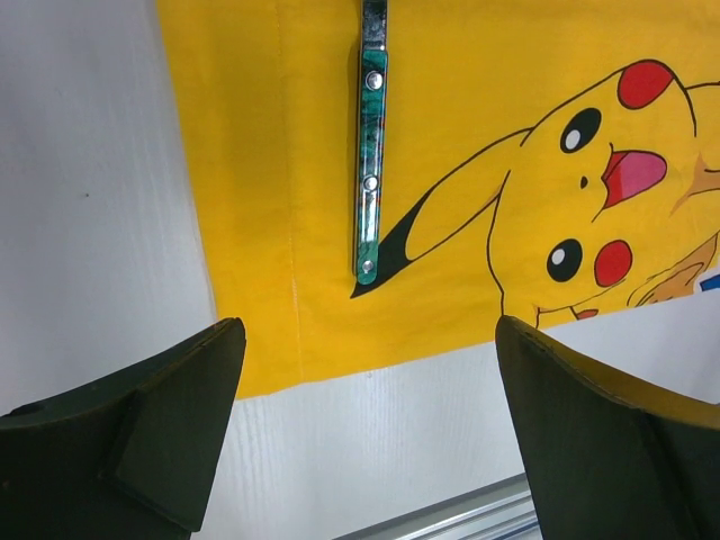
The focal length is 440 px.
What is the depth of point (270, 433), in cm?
27.7
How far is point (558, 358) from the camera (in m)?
0.103
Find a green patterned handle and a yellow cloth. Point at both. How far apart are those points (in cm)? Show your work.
Green patterned handle: at (374, 59), depth ≈ 18.5 cm
Yellow cloth: at (263, 70), depth ≈ 17.9 cm
Offset across the image ≈ 4.6 cm
Depth offset = 18.5 − 17.9 = 0.6 cm
Straight-line distance = √(offset across the image² + depth offset²) = √(4.6² + 0.6²) = 4.6 cm
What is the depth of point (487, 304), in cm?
28.6
